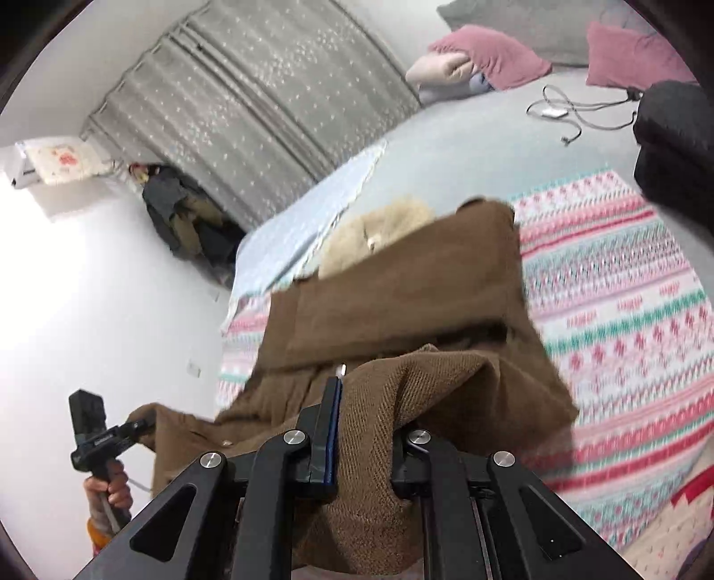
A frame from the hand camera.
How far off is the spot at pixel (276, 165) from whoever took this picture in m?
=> 2.03 m
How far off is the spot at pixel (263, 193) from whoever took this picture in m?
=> 2.12 m
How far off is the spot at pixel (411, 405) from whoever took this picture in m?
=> 0.09 m
